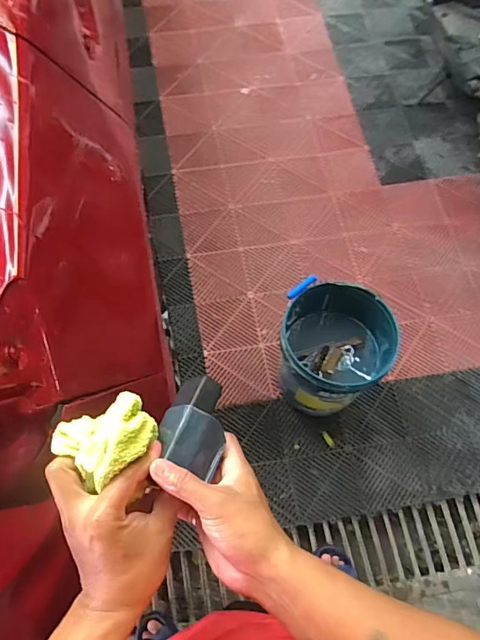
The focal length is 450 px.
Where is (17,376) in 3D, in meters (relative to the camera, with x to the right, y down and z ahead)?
(-0.234, 0.063, 0.465)

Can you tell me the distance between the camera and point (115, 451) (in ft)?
1.129

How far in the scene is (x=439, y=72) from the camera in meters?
2.197

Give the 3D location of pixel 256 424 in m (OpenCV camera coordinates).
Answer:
(0.055, 0.355, 1.458)

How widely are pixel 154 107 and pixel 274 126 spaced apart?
516 mm

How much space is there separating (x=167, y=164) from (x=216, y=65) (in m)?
0.630

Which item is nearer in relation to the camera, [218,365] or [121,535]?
[121,535]

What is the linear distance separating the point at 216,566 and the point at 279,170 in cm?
184.5

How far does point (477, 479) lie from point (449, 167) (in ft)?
4.326

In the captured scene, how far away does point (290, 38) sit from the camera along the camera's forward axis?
93.82 inches

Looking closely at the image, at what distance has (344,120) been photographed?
7.166ft

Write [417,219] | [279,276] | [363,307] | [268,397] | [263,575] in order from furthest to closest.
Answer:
[417,219]
[279,276]
[268,397]
[363,307]
[263,575]

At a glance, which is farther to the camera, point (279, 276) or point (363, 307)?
point (279, 276)

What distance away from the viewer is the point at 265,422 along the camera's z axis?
145.6 cm

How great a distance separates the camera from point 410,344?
162.4cm

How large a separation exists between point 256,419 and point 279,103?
4.808ft

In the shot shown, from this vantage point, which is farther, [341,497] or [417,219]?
[417,219]

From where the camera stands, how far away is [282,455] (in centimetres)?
140.2

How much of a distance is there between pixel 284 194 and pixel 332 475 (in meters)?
1.135

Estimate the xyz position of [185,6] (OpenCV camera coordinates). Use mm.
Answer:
(-276, -1496, 2546)

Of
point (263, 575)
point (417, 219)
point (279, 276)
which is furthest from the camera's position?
point (417, 219)

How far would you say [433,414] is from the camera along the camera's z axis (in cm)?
147.8

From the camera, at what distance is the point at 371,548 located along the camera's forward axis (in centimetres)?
128.6
